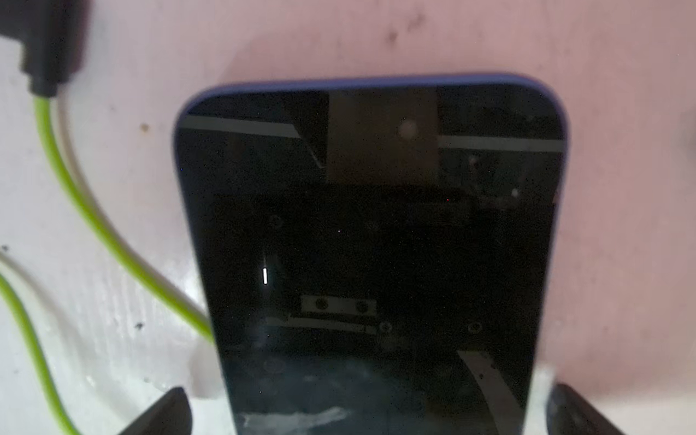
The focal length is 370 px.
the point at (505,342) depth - 8.2 cm
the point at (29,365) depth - 11.0 cm
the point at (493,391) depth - 8.8 cm
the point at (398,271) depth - 7.8 cm
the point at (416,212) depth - 7.2 cm
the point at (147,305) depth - 9.8 cm
